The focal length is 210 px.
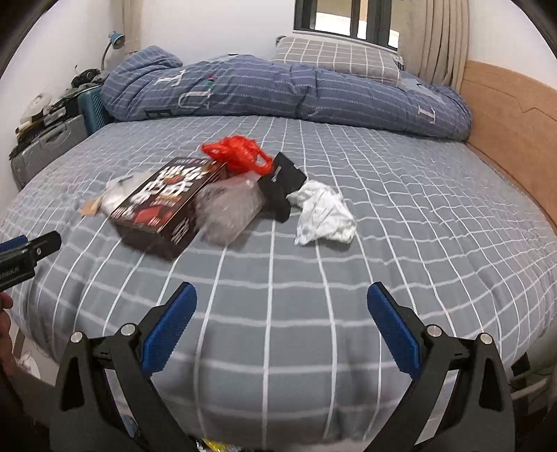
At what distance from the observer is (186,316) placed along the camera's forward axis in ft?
0.314

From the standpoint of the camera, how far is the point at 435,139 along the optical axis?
2.670 feet

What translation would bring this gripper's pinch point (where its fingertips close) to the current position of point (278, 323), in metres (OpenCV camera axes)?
(-0.005, 0.038, 0.024)

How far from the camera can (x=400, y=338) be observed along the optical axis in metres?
0.070

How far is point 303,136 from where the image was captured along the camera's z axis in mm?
574

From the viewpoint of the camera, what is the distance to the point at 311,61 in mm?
738

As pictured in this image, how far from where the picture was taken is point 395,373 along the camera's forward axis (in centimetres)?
12.9

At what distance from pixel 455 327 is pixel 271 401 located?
0.194 metres

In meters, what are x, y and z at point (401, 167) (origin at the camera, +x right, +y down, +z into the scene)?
(0.282, -0.143, 0.447)

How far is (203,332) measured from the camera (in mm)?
141

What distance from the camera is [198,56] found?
2.913 feet

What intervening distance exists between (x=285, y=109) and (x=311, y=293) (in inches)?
28.55

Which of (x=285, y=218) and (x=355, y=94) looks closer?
(x=285, y=218)

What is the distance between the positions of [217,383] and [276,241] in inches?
6.11

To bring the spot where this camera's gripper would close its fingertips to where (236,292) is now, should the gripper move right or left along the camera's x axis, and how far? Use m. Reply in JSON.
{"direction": "left", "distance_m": 0.041}

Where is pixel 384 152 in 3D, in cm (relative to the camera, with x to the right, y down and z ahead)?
(28.3, -20.8, 52.9)

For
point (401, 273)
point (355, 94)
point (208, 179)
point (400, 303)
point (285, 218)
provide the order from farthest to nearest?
point (355, 94)
point (285, 218)
point (208, 179)
point (401, 273)
point (400, 303)

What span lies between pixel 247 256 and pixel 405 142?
0.776 metres

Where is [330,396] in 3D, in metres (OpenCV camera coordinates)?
(0.034, 0.124, 0.117)

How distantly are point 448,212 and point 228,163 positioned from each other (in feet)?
1.260

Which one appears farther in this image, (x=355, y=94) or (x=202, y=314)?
(x=355, y=94)

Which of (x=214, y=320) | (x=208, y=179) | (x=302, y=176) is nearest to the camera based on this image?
(x=214, y=320)

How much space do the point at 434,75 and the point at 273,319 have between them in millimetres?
1549

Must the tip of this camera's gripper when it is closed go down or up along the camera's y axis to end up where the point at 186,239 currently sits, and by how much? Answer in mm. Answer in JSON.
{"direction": "up", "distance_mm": 23}

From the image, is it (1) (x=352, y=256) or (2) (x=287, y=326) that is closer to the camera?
(2) (x=287, y=326)

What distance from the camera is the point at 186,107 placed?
0.713 metres

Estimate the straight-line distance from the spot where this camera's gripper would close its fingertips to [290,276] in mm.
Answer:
65
